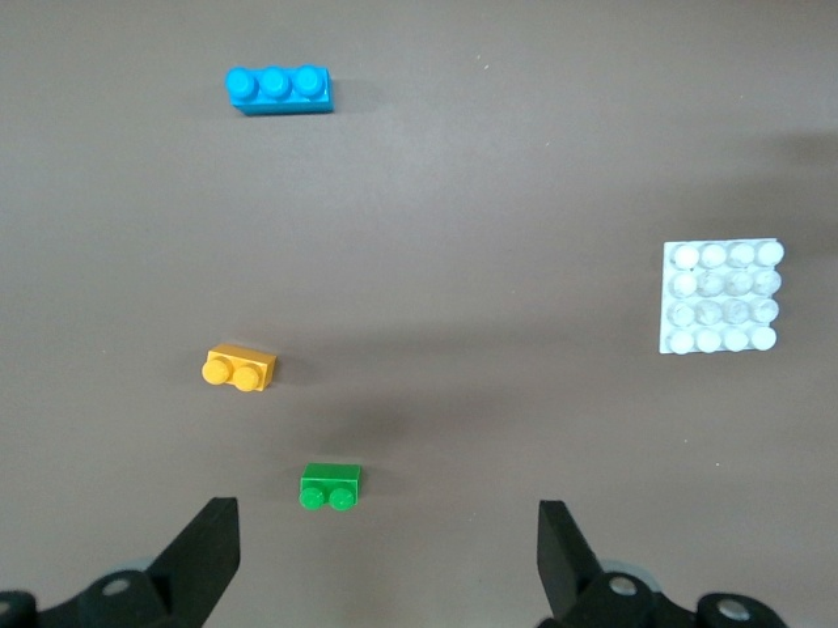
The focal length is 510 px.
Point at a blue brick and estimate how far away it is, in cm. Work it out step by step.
Position in the image: (275, 90)
Edges: (228, 91), (330, 89)
Apparent span = √((330 - 228)² + (91 - 89)²) = 102 px
Real span ≈ 9.5 cm
Distance from the camera = focal length × real span / apparent span = 510 × 9.5 / 102 = 47.5 cm
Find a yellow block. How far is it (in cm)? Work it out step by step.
Position in the image: (233, 365)
Edges: (206, 361), (272, 376)
Apparent span = √((272 - 206)² + (376 - 361)²) = 68 px
Real span ≈ 6.7 cm
Distance from the camera = focal length × real span / apparent span = 510 × 6.7 / 68 = 50.2 cm
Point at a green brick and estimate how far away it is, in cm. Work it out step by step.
Position in the image: (333, 484)
Edges: (300, 486), (359, 486)
Apparent span = 359 - 300 = 59 px
Real span ≈ 6.4 cm
Distance from the camera = focal length × real span / apparent span = 510 × 6.4 / 59 = 55.3 cm
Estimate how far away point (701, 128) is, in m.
0.544
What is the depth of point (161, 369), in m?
0.565
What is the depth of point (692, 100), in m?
0.538
